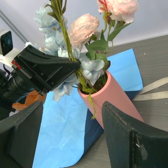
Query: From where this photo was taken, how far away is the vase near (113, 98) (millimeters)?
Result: 351 millimeters
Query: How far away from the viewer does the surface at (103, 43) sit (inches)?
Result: 11.5 inches
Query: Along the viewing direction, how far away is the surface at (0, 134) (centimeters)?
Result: 6.6 centimeters
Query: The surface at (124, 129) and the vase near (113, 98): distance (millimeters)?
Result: 271 millimeters
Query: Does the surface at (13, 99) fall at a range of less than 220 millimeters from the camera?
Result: no
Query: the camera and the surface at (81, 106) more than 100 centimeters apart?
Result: no
